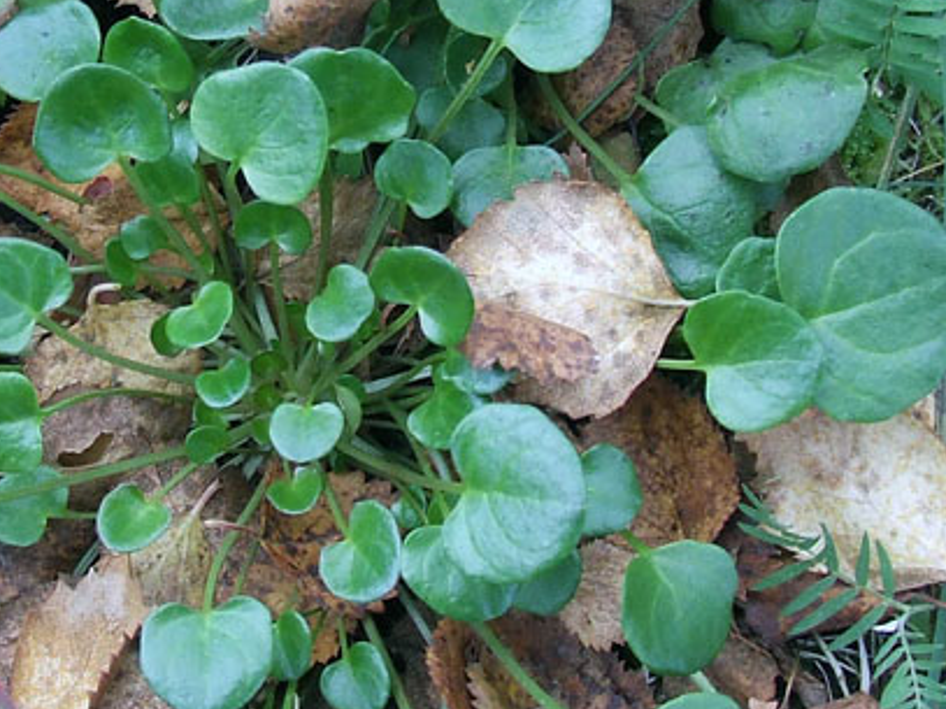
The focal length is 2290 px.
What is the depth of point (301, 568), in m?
0.366
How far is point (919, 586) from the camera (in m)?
0.355
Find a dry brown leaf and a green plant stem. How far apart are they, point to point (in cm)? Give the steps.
Dry brown leaf: pixel (568, 294), depth ≈ 34.9 cm
Green plant stem: pixel (547, 698), depth ≈ 34.4 cm
Difference in the image plane ≈ 6.1 cm
Depth difference = 34.9 - 34.4 = 0.5 cm
Straight-line distance = sqrt(difference in the image plane^2 + depth difference^2) = sqrt(6.1^2 + 0.5^2) = 6.1 cm
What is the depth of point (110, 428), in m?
0.380
